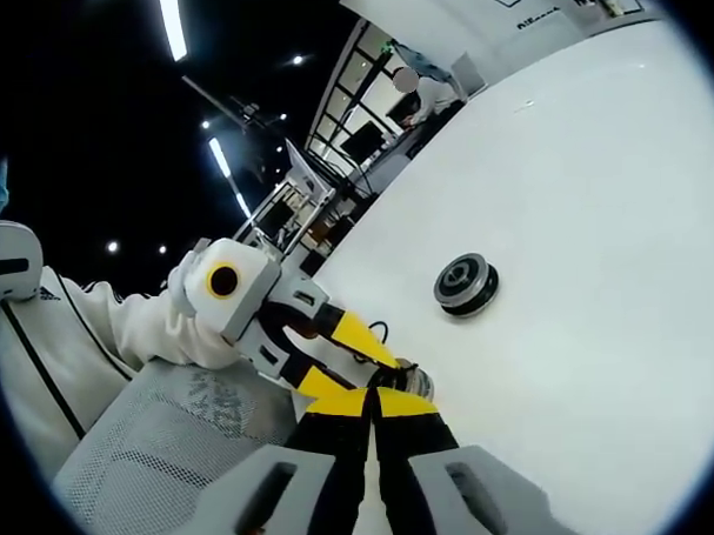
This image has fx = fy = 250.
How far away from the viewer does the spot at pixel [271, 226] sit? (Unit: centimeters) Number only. 362.4
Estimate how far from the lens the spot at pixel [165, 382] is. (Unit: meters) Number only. 0.212
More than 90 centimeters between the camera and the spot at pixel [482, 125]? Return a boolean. False
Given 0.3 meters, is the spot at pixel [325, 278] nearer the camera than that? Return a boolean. False
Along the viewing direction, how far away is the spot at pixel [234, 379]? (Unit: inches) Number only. 10.8
